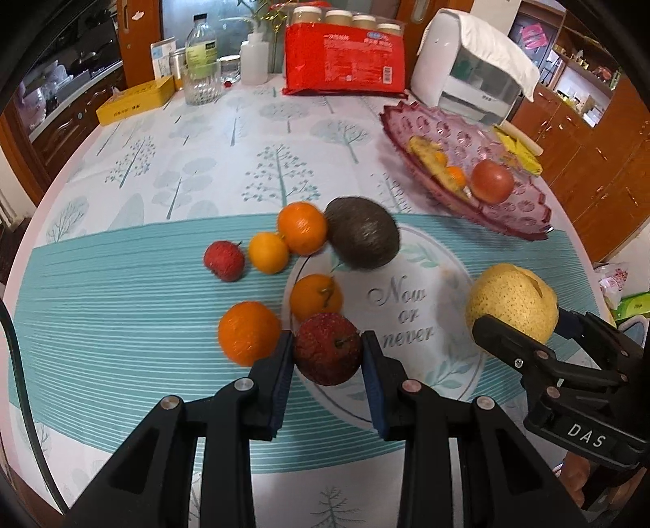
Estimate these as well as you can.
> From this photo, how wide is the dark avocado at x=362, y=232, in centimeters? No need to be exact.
About 6 cm
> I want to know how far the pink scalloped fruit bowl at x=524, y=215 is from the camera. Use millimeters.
About 259 mm
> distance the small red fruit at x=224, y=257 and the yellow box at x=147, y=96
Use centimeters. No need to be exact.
About 48 cm
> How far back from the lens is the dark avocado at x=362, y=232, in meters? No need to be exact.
About 0.19 m
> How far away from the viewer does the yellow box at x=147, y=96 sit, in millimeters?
About 318 mm
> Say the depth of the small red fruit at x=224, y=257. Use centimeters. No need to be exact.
About 18 cm
